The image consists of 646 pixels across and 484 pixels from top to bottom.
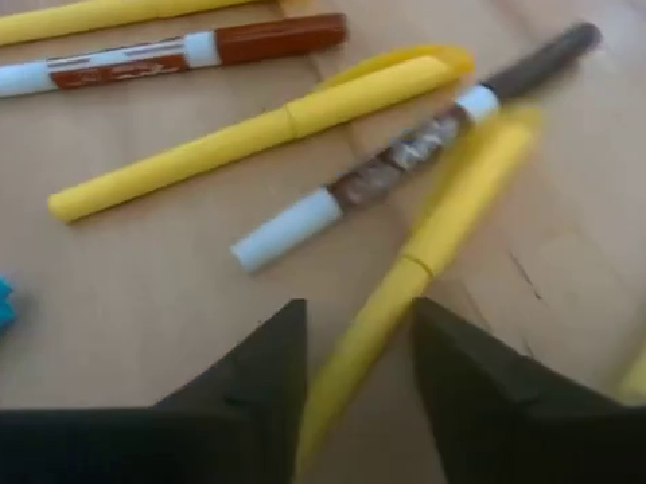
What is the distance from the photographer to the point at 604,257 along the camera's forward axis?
106 mm

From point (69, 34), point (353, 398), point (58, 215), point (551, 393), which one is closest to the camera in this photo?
point (551, 393)

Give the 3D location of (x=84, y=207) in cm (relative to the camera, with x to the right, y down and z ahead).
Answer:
(-6.4, -0.9, 11.7)

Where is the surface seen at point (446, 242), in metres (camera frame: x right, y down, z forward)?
(0.028, 0.000, 0.101)

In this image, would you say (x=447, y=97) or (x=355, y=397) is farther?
(x=447, y=97)

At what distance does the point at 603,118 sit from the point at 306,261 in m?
0.092

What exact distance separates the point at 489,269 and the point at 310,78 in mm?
77

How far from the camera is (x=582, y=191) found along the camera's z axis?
0.371ft

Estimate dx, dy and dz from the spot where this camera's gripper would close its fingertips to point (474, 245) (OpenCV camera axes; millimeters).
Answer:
(27, -18, 0)

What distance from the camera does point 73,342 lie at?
0.349ft

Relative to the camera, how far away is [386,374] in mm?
99

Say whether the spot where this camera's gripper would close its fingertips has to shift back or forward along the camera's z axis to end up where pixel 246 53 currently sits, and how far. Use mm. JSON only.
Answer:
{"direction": "forward", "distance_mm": 24}

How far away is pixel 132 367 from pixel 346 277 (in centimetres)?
5.5

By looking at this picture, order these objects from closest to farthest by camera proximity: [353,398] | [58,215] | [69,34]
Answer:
1. [353,398]
2. [58,215]
3. [69,34]

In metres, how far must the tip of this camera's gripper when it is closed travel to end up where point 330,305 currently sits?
0.010

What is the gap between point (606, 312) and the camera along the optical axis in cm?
10.0

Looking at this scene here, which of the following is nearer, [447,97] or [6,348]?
[6,348]

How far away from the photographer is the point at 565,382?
0.067m

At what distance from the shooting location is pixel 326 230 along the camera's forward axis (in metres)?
0.114

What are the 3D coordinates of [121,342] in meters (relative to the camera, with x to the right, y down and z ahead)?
(-0.049, 0.024, 0.106)

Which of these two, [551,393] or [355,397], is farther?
[355,397]

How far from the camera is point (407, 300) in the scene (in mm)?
99

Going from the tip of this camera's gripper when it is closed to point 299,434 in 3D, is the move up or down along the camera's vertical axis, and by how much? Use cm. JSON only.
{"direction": "down", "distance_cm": 2.1}

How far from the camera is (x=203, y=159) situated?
0.392 feet

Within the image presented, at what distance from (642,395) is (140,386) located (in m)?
0.106

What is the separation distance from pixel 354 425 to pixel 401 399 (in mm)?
12

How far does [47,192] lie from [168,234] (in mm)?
40
